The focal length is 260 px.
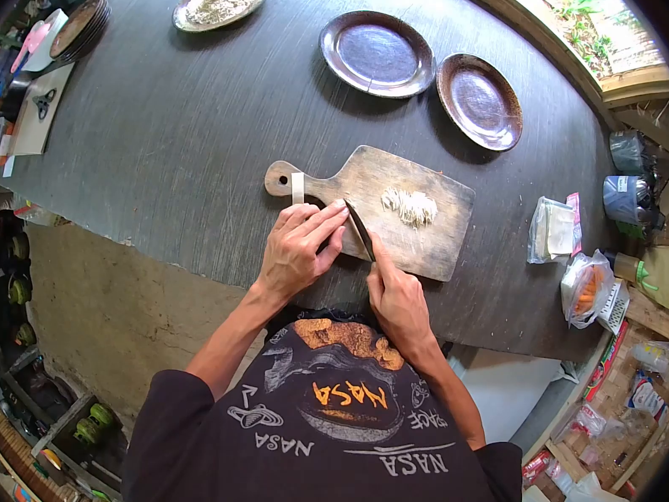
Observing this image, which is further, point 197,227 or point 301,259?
point 197,227

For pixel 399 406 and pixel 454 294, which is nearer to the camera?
pixel 399 406

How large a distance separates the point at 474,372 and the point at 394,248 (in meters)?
0.490

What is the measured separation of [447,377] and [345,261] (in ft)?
0.772

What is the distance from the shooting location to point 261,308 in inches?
13.10

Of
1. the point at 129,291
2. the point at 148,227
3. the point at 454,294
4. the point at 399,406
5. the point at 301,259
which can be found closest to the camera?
the point at 399,406

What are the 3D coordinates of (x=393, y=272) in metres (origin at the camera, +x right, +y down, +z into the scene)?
(0.076, 0.027, 0.328)

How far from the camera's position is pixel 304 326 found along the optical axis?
0.295 metres

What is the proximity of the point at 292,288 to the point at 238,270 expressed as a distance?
0.101m

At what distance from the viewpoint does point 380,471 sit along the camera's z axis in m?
0.148

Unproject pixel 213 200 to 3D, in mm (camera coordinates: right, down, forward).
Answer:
(-180, -78, 353)

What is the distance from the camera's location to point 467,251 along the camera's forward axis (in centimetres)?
41.0

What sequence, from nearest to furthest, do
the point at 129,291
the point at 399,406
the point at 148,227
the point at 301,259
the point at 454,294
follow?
1. the point at 399,406
2. the point at 301,259
3. the point at 148,227
4. the point at 454,294
5. the point at 129,291

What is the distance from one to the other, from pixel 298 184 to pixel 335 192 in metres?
0.052

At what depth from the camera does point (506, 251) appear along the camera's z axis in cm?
42.0

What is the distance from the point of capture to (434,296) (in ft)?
1.358

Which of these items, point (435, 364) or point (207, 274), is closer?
point (435, 364)

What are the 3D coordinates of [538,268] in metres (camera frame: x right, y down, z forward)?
(0.447, 0.034, 0.435)

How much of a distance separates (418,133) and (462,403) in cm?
42.7

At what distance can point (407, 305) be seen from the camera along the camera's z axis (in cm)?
31.8

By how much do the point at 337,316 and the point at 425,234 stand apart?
18.3cm

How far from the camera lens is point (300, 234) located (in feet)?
1.026

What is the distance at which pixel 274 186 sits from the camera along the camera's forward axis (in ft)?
1.135
